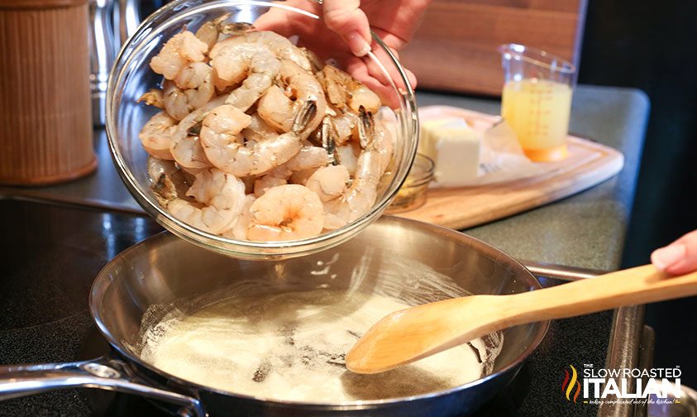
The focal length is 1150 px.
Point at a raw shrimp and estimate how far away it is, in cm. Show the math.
Pixel: (360, 182)
Opposite edges: (339, 227), (372, 117)
Apparent size = √((372 - 339)² + (227 - 117)²) = 115 px
Real size ≈ 6.8 cm
Depth = focal length × real size / apparent size = 1150 × 6.8 / 115 = 68.0 cm
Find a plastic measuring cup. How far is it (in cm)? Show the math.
Pixel: (537, 100)
Opposite edges: (527, 46), (549, 160)
Apparent size = √((549 - 527)² + (160 - 46)²) = 116 px
Real size ≈ 10.2 cm
Depth = focal length × real size / apparent size = 1150 × 10.2 / 116 = 101.1 cm
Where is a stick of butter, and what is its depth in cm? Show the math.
Pixel: (451, 150)
Opposite edges: (437, 120), (466, 183)
Apparent size = √((466 - 437)² + (183 - 120)²) = 69 px
Real size ≈ 5.6 cm
Depth = focal length × real size / apparent size = 1150 × 5.6 / 69 = 93.3 cm
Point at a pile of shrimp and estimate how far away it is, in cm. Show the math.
Pixel: (260, 137)
Opposite edges: (151, 90), (377, 187)
Apparent size = √((377 - 151)² + (187 - 90)²) = 246 px
Real size ≈ 14.6 cm
Depth = focal length × real size / apparent size = 1150 × 14.6 / 246 = 68.3 cm
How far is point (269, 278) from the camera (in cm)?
73.2
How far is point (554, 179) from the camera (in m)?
0.94
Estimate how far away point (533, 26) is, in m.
1.25
